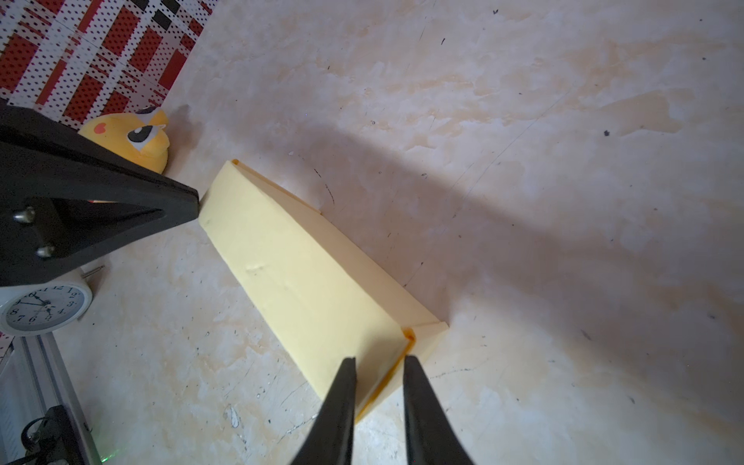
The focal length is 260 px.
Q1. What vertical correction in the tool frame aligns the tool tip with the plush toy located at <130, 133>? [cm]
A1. up: 4.3 cm

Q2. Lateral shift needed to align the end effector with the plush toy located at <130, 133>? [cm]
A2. left: 30.5 cm

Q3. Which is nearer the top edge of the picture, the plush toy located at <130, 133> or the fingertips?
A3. the plush toy located at <130, 133>

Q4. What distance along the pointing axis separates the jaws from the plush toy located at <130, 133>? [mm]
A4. ~271 mm

